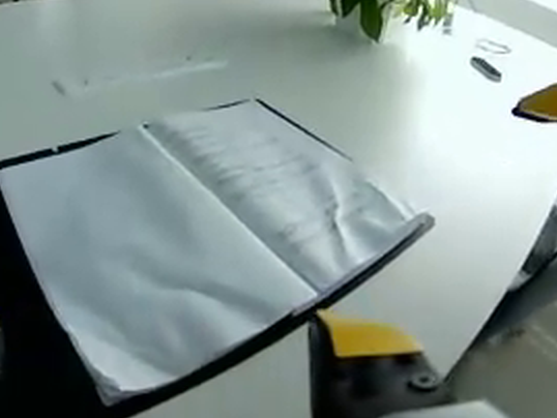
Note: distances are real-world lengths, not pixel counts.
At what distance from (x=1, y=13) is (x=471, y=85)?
43.76 inches

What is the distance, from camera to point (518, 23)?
2015 mm

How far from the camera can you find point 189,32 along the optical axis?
0.838 metres

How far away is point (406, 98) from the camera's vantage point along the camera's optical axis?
0.752 m

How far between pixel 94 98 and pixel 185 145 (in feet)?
0.611

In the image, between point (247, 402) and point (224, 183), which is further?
point (224, 183)

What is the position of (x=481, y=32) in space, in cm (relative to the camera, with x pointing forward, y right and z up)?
(142.5, 80.4, 59.5)

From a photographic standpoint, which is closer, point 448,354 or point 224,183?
point 448,354

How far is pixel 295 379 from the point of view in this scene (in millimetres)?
304

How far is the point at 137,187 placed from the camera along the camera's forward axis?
0.419m

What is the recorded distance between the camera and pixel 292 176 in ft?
1.569

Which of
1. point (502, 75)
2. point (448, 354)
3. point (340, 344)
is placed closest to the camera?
point (340, 344)

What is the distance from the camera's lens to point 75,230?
36.1 centimetres

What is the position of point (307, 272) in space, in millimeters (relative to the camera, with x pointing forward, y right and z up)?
(374, 26, -54)

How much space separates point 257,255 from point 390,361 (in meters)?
0.286

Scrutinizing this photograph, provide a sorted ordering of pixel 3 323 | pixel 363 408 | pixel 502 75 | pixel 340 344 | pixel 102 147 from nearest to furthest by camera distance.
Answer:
pixel 363 408, pixel 340 344, pixel 3 323, pixel 102 147, pixel 502 75

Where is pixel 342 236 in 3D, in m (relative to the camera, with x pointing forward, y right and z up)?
(0.415, 0.062, -0.028)

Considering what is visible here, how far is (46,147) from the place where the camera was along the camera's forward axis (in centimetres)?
44.6

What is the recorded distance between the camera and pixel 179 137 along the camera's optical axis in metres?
0.493

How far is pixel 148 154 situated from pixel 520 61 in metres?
1.272

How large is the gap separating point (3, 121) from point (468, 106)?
0.797 meters

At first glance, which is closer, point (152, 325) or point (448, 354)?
point (152, 325)

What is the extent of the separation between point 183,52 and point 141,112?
0.252m
